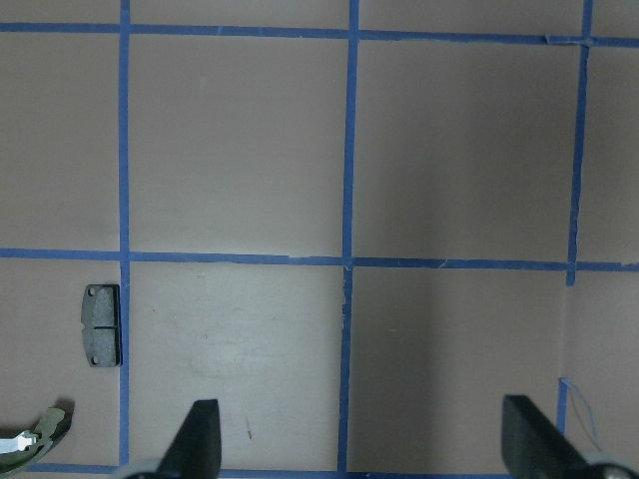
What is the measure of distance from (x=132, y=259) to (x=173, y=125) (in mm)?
150

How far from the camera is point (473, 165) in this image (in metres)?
0.49

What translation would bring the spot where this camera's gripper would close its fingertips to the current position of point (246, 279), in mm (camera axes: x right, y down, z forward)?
(-94, -16, 339)

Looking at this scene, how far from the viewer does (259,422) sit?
0.51 meters

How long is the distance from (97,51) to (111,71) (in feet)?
0.08

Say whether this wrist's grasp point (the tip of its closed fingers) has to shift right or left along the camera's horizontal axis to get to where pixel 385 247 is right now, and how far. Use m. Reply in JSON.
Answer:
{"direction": "right", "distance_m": 0.056}

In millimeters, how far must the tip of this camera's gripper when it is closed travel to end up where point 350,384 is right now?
361

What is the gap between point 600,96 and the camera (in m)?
0.49

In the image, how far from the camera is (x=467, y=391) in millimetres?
508

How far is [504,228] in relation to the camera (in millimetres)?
498

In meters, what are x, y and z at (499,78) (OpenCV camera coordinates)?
(0.187, -0.172, 0.488)

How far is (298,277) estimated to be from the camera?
1.640ft

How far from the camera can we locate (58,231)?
0.49m

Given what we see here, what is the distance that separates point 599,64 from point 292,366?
46.1cm

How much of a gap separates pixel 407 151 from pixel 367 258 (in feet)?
0.40

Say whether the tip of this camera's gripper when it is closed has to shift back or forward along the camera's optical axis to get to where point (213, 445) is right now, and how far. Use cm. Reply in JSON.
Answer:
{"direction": "back", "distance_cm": 2.3}

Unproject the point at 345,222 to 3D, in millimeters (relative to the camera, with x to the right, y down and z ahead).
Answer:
(26, -21, 496)

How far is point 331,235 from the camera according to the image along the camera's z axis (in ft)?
1.63

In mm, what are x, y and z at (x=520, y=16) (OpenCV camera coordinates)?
(208, -236, 485)

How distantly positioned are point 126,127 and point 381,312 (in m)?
0.34

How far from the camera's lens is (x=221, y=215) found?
49.5 cm

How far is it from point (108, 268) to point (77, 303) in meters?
0.05
